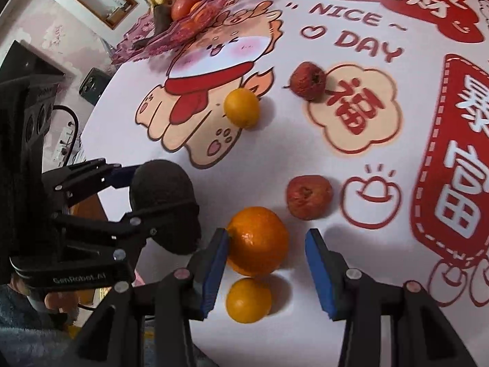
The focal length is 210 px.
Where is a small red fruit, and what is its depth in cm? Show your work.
Location: (309, 192)
Endpoints: (286, 197), (332, 197)
Size in the image = 332 - 286 = 46 px
True size ≈ 2.9 cm
Distance from the camera = focal length · true size / size in the image = 210 · 2.9 / 46 = 13.2 cm
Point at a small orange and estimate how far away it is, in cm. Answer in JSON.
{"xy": [249, 296], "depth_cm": 11.9}
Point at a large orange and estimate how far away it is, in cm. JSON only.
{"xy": [259, 245], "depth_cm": 11.9}
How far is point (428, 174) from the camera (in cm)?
12.2
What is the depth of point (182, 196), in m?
0.147
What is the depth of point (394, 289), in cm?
6.8
